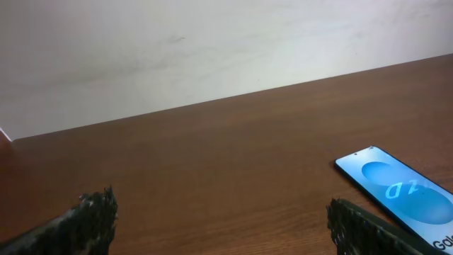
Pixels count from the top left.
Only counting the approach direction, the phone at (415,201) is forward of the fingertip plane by 12.6 cm.
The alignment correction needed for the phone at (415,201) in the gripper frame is 21.6 cm to the right and 11.7 cm down.
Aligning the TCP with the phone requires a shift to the right.
